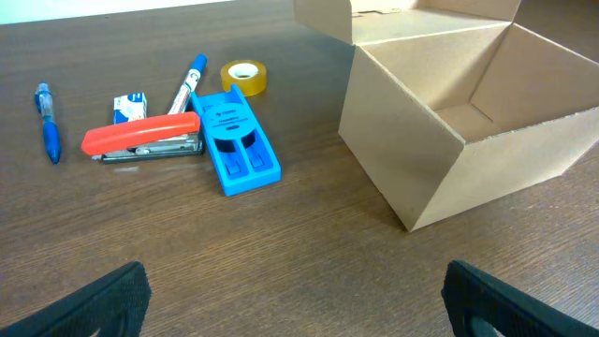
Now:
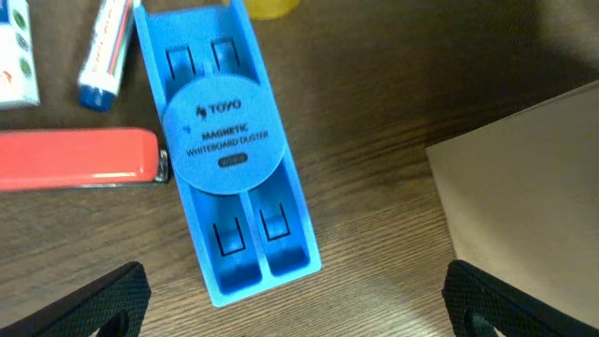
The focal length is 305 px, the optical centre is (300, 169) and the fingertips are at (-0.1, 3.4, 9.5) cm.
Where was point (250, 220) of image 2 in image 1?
[241, 149]
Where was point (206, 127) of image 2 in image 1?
[220, 118]
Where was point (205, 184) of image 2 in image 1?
[220, 136]
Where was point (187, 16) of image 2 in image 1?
[213, 96]
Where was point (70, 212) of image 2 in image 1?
[155, 167]
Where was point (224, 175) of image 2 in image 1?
[228, 132]
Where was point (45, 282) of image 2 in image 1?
[140, 194]
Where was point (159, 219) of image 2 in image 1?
[197, 168]
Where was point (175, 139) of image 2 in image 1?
[207, 123]
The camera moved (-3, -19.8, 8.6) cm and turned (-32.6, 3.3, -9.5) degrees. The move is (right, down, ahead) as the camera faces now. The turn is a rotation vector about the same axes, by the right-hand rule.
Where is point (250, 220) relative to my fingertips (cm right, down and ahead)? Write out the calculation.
In image 1: (241, 149)
Lens distortion: small
With the camera's turn undone = (241, 149) rotated by (32.6, -3.3, 9.5) degrees = (227, -72)
Parallax in y = -72 - 220 = -292 px
Pixels from centre = -72 - 169 = -241 px
Depth = (focal length × move down - pixels from centre × move ahead) / parallax = (305 × (-19.8) - (-241) × 8.6) / (-292) = (-6039 - (-2072.6)) / (-292) = -3966.4 / (-292) = 13.6 cm
Right of the camera = (x - centre x) × depth / focal length = (250 - 300) × 13.6 / 305 = -2.2 cm
Down from the camera = (y - centre y) × depth / focal length = (220 - 169) × 13.6 / 305 = 2.3 cm
From the fingertips = (right, down, depth) - fingertips = (-2.2, 2.3, 13.6) - (-0.1, 3.4, 9.5) = (-2.1, -1.1, 4.1) cm
Between the fingers? no
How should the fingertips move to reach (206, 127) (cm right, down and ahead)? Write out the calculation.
In image 1: (220, 118)
Lens distortion: small
With the camera's turn undone = (220, 118) rotated by (32.6, -3.3, 9.5) degrees = (200, -132)
Parallax in y = -132 - 127 = -259 px
Pixels from centre = -132 - 169 = -301 px
Depth = (focal length × move down - pixels from centre × move ahead) / parallax = (305 × (-19.8) - (-301) × 8.6) / (-259) = (-6039 - (-2588.6)) / (-259) = -3450.4 / (-259) = 13.3 cm
Right of the camera = (x - centre x) × depth / focal length = (206 - 300) × 13.3 / 305 = -4.1 cm
Down from the camera = (y - centre y) × depth / focal length = (127 - 169) × 13.3 / 305 = -1.8 cm
From the fingertips = (right, down, depth) - fingertips = (-4.1, -1.8, 13.3) - (-0.1, 3.4, 9.5) = (-4.0, -5.2, 3.8) cm
Between the fingers? no
